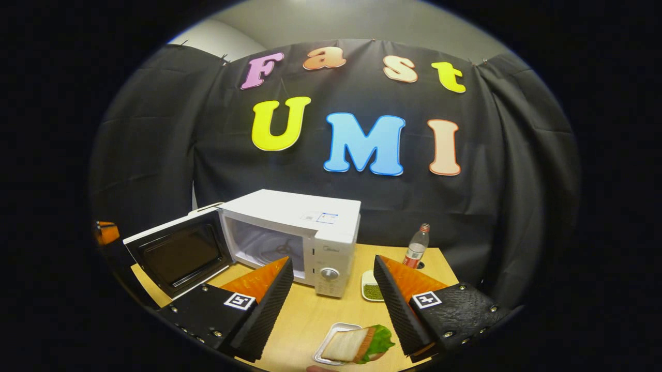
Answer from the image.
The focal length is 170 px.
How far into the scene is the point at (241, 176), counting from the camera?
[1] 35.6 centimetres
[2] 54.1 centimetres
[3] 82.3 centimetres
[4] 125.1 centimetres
[3] 82.3 centimetres
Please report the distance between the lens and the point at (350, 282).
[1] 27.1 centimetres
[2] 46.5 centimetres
[2] 46.5 centimetres
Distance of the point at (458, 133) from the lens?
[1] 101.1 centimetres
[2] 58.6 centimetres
[2] 58.6 centimetres
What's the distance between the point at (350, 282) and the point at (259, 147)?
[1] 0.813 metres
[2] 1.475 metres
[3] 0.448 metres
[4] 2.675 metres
[1] 0.813 metres
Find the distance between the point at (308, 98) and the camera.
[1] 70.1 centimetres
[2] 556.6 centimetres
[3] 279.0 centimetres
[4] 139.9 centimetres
[1] 70.1 centimetres
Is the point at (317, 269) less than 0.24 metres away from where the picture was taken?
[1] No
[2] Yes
[1] No
